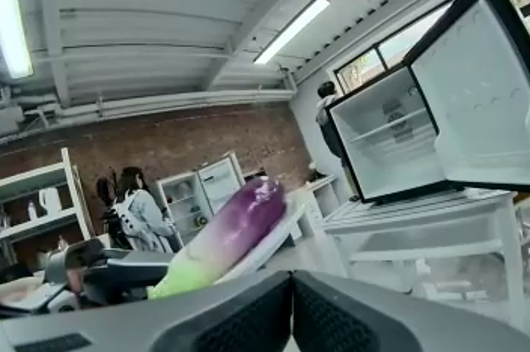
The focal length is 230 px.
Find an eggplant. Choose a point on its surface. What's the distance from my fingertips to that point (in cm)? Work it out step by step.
Where the fingertips would meet: at (282, 271), depth ≈ 10.7 cm
Eggplant: at (220, 235), depth ≈ 17.0 cm
Ahead = object depth - fingertip depth = 17.0 - 10.7 = 6.3 cm
Right of the fingertips ≈ -5.3 cm
Down from the fingertips ≈ 0.3 cm
Total distance = √(ahead² + right² + down²) = √(6.3² + (-5.3)² + 0.3²) = 8.2 cm
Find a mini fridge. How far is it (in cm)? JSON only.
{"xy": [396, 139], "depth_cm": 101.4}
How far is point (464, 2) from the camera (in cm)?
36.2
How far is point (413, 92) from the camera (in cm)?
90.9
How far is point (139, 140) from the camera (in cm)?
263.9
